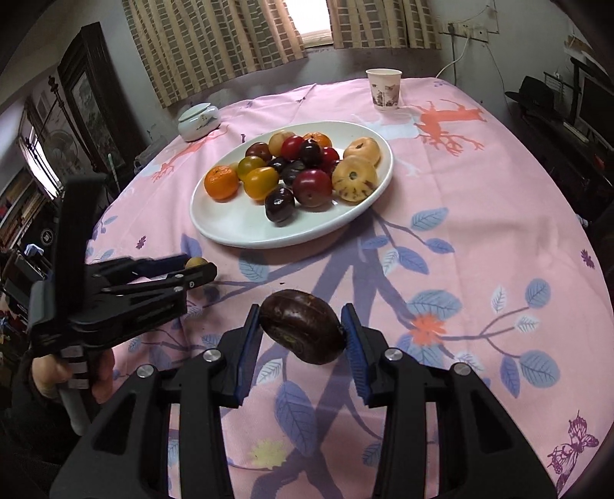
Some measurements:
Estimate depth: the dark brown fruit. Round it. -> 0.10 m
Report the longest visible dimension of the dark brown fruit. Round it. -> 0.04 m
